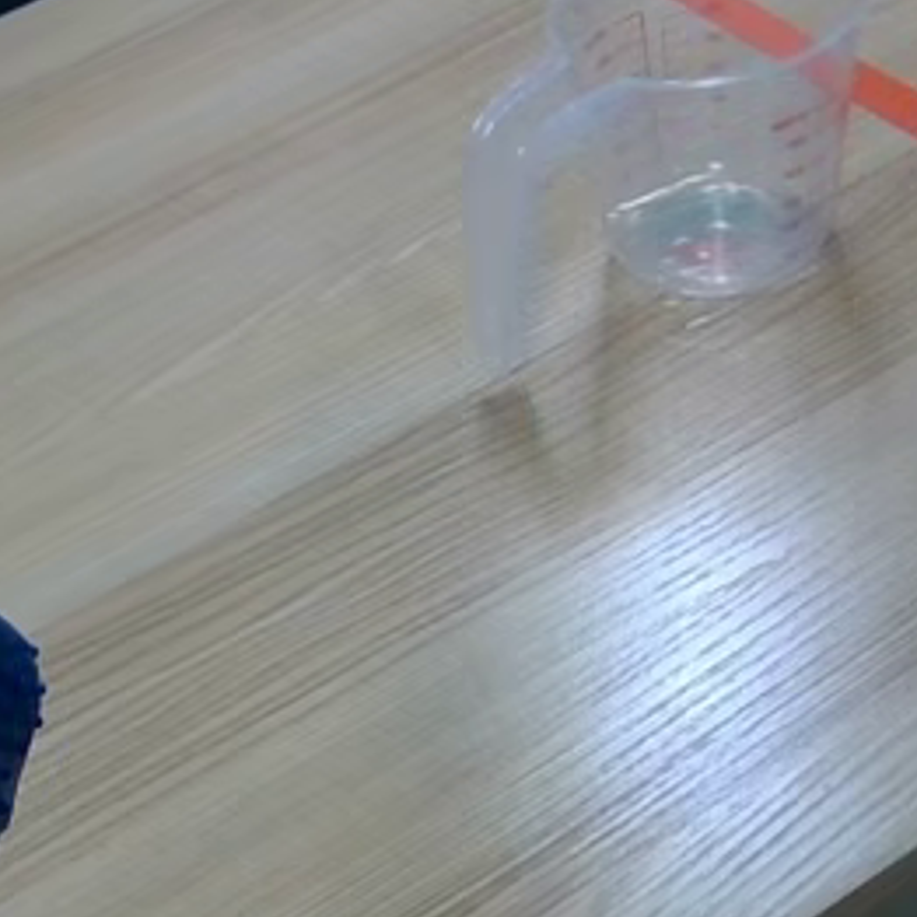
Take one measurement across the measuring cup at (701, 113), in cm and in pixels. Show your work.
Physical size ≈ 11.4 cm
Opposite edges: (465, 193), (853, 62)
Apparent size = √((853 - 465)² + (193 - 62)²) = 410 px
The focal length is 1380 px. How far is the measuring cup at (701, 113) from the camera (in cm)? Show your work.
Distance = focal length · physical size / apparent size = 1380 · 11.4 / 410 = 38.4 cm
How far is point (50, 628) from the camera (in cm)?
40.4
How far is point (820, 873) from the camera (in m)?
0.313
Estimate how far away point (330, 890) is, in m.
0.334
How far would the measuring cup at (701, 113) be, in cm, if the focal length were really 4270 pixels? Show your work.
Distance = focal length · physical size / apparent size = 4270 · 11.4 / 410 = 118.7 cm
